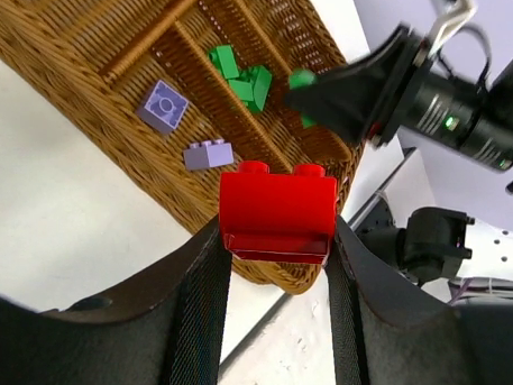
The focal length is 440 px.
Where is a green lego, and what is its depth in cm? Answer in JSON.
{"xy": [222, 58], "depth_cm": 41.5}
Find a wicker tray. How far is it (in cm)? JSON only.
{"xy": [90, 40], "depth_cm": 35.0}
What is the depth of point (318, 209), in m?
0.122
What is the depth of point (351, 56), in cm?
70.4
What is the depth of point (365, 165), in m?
0.689
